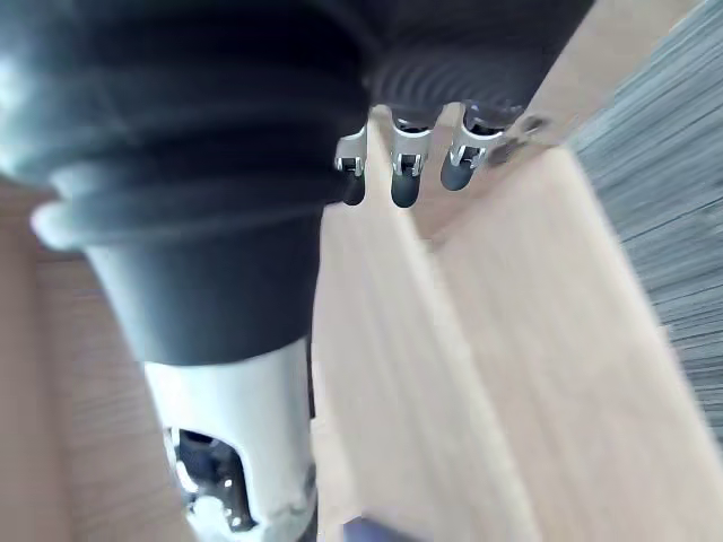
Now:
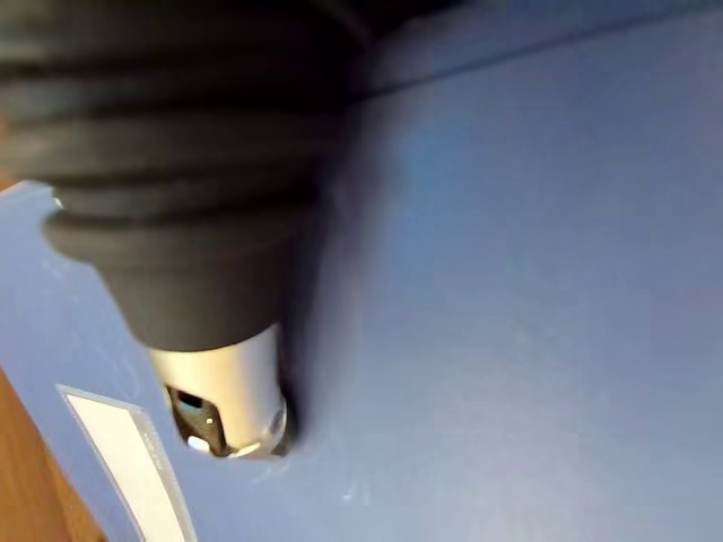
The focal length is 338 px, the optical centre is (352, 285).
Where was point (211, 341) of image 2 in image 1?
on the gripper
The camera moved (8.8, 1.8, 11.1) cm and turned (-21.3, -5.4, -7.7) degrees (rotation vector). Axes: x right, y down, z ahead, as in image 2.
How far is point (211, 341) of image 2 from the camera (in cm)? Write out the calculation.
In image 1: it moves with the camera, so can't triangulate
Estimated depth: about 9.8 cm
